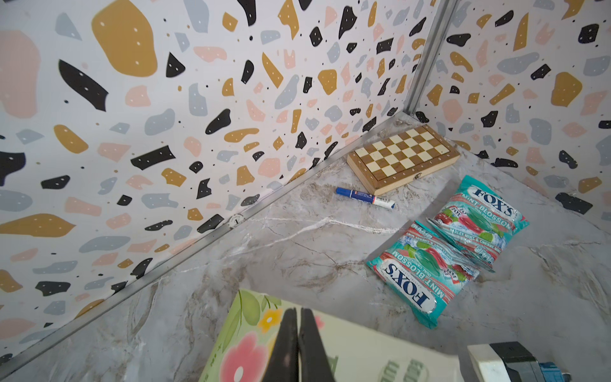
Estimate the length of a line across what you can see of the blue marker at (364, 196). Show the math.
Real span ≈ 12.9 cm
Opposite edges: (336, 189), (394, 205)
Span in the image = √((394 - 336)² + (205 - 189)²) = 60 px
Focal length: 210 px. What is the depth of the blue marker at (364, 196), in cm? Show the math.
Depth = focal length × real span / span in the image = 210 × 12.9 / 60 = 45.1 cm
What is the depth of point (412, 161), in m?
0.509
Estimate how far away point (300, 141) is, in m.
0.495
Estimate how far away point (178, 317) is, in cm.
37.9
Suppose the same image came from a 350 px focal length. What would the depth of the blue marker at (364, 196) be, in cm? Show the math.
Depth = focal length × real span / span in the image = 350 × 12.9 / 60 = 75.2 cm
